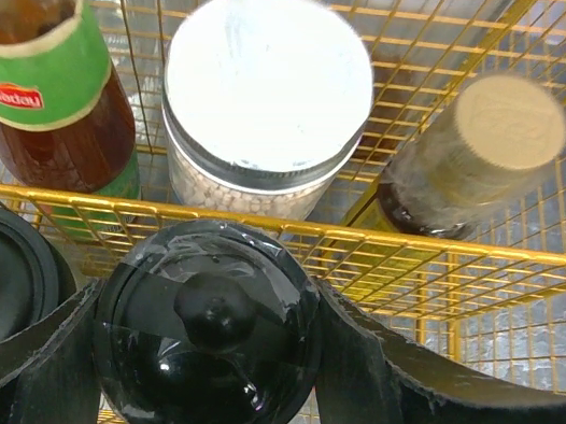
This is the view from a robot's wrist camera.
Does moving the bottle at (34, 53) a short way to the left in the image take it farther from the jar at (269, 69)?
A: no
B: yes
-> B: yes
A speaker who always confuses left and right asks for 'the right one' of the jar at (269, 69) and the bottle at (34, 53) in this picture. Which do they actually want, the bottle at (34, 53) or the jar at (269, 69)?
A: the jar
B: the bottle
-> B: the bottle
